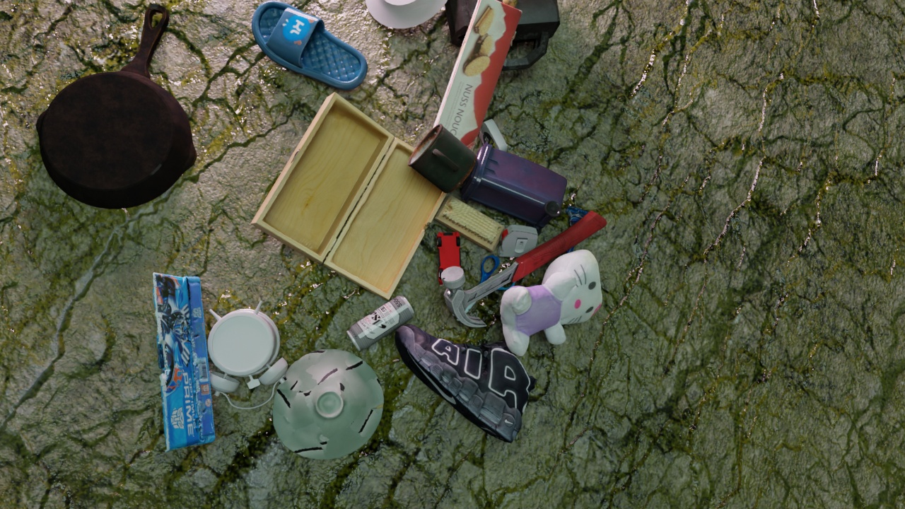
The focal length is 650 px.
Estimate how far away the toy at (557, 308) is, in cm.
104.5
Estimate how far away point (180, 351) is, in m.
0.897
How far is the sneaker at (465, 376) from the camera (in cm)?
103.6
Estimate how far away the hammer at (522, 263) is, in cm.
107.7
